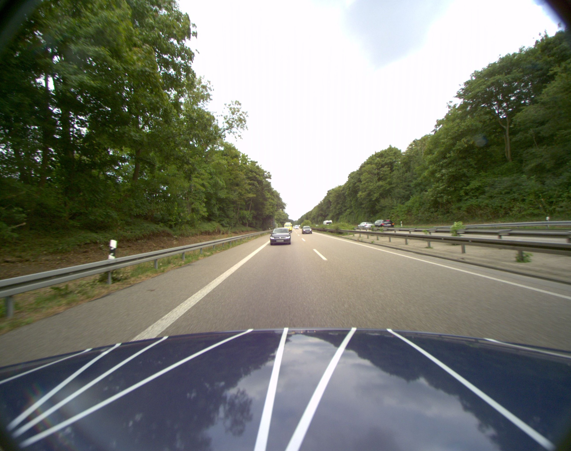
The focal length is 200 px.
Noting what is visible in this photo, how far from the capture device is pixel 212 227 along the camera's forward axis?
76.2ft

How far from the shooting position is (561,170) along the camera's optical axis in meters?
18.7

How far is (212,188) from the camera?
2475cm

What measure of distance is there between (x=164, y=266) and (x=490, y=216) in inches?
1329

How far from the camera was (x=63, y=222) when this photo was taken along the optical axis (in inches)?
367

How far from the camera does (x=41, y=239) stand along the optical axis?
8.10 meters

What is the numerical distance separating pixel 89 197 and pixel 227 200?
20.0 metres

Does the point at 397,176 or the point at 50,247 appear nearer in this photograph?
the point at 50,247

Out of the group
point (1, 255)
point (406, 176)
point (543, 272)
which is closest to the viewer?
point (543, 272)

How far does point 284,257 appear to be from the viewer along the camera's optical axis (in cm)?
1058

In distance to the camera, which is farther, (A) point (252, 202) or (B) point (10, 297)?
(A) point (252, 202)

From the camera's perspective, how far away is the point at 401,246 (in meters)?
12.4

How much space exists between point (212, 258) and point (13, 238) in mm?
6769

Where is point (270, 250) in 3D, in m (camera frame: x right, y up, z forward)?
(-1.13, -1.58, 13.94)

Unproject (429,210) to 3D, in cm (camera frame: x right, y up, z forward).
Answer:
(2418, 287, 3394)

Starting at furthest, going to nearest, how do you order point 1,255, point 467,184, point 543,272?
point 467,184 > point 1,255 > point 543,272

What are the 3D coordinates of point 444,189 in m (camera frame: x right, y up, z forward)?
(22.78, 5.45, 28.99)

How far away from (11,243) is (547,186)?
3919 centimetres

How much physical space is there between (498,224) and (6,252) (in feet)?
108

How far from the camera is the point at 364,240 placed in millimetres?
17389

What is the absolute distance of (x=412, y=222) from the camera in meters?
38.6

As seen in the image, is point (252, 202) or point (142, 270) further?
point (252, 202)

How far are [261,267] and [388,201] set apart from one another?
4714 centimetres
